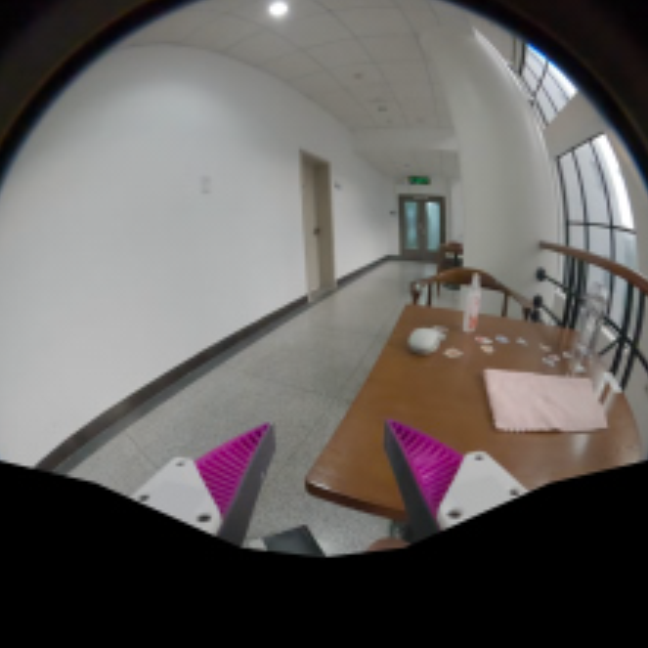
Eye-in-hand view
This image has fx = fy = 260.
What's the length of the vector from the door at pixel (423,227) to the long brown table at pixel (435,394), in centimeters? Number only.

721

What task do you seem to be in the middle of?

I seem to be about to handle or tidy the items on the table, though my gripper isn't holding anything yet.

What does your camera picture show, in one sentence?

It shows my two gripper fingers in front of a wooden table with a pink cloth and other small items on it, beside a long white corridor.

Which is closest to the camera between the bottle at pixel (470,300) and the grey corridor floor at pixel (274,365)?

bottle

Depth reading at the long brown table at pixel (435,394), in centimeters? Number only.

38

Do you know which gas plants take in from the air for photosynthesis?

Carbon dioxide

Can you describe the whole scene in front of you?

I'm looking down a white-walled corridor with a grey speckled floor, a door on the left and double doors at the far end under a green sign. On the right is a brown wooden table with a pink cloth, a bottle, a small whitish rounded object and some small scattered pieces on it. A wooden chair stands behind the table, and there are tall windows and a railing along the right side.

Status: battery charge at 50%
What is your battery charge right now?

50%

